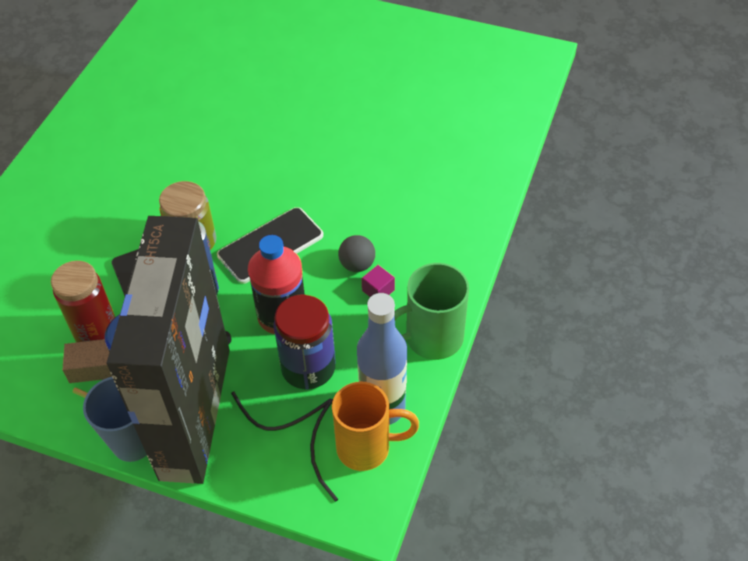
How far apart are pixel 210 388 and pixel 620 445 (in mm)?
1049

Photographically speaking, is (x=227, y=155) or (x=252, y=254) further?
(x=227, y=155)

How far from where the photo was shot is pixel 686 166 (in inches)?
96.17

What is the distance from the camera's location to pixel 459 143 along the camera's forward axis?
157.3cm

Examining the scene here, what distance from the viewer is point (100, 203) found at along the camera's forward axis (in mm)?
1508

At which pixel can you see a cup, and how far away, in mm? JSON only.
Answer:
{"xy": [112, 415], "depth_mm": 1246}

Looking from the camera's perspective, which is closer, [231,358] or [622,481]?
[231,358]

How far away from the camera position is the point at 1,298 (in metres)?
1.406

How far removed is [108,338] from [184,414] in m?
0.184

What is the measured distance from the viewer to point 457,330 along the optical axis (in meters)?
1.295

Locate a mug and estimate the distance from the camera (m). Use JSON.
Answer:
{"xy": [434, 326], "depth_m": 1.268}

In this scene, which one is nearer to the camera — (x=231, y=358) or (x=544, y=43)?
(x=231, y=358)

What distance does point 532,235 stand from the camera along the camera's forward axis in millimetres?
2319

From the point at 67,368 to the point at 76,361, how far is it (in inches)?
0.58

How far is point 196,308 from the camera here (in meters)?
1.143

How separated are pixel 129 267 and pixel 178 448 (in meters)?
0.367

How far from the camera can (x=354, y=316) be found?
137.7 centimetres

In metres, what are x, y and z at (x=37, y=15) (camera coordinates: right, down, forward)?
(-0.964, -0.759, 2.827)

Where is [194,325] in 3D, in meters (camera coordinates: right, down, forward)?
(-0.207, 0.052, 1.136)
